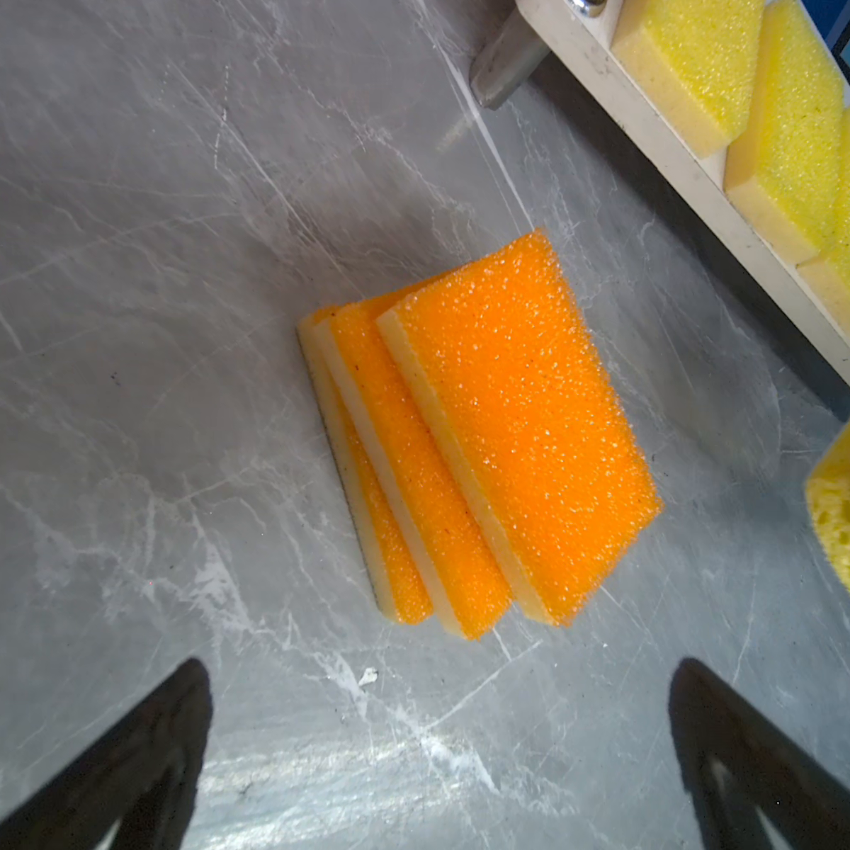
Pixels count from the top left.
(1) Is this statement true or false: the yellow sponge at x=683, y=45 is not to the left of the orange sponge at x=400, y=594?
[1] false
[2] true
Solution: [2]
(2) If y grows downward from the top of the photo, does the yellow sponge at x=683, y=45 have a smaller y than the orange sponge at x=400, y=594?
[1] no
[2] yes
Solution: [2]
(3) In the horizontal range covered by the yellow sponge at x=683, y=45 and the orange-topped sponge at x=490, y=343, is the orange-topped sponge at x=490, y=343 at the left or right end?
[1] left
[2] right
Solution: [1]
